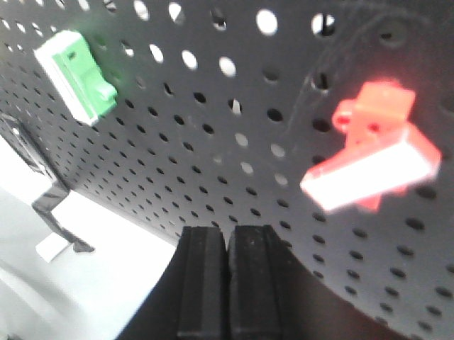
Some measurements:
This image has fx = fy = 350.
Question: What's the distance from my viewpoint to the red switch near [374, 159], in centimeters? Leave out the unit.
Answer: 9.7

Question: gripper aperture needed for the green switch near [78, 74], in centimeters? Leave out the unit.
Answer: 2.3

Question: The green switch near [78, 74] and the black bracket: which one is nearer to the camera?
Answer: green switch

